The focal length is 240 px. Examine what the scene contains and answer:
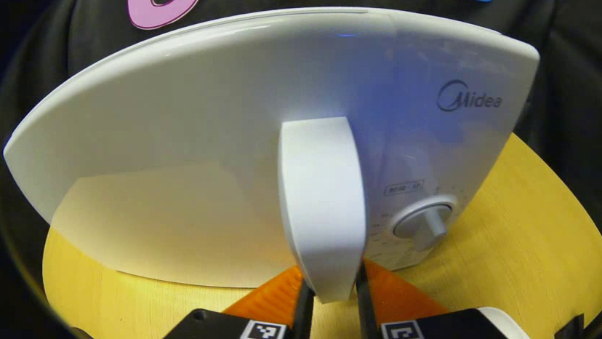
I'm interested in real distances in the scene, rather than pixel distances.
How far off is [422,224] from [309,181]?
87mm

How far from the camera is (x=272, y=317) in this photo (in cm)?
8.0

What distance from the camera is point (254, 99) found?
0.220ft

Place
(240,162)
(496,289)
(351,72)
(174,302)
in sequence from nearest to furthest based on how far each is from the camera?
(351,72)
(240,162)
(496,289)
(174,302)

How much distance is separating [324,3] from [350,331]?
0.591m

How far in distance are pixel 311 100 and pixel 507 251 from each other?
0.295m

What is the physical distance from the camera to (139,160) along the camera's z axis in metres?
0.084

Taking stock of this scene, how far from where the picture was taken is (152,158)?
0.273 feet

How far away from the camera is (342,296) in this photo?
0.116 meters

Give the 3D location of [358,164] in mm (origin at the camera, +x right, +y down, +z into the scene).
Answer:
(16, -2, 62)

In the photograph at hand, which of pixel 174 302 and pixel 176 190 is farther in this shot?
pixel 174 302

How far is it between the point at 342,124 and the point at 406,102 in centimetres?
2.4

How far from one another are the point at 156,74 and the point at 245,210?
0.076 meters

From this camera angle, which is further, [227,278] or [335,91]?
[227,278]

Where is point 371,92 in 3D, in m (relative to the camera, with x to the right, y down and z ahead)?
(0.021, -0.027, 0.065)

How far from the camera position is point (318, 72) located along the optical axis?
0.200 ft

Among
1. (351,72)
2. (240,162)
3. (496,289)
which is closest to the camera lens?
(351,72)

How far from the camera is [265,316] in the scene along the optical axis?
8.1cm

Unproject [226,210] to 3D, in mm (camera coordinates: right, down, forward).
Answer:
(-36, 22, 106)

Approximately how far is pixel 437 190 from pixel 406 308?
68mm

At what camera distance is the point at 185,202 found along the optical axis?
103 millimetres

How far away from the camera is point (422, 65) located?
0.190 feet

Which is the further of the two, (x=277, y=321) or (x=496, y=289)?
(x=496, y=289)
